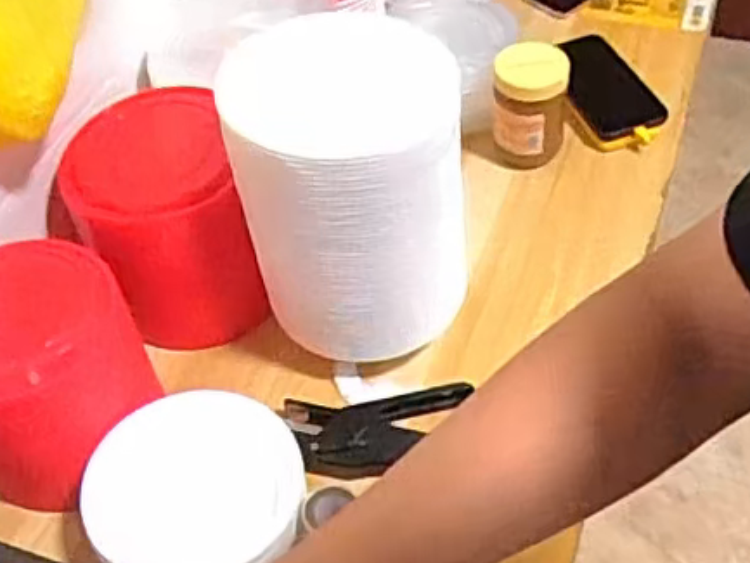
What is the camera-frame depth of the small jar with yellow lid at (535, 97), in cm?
97.4
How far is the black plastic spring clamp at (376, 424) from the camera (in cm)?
79.1
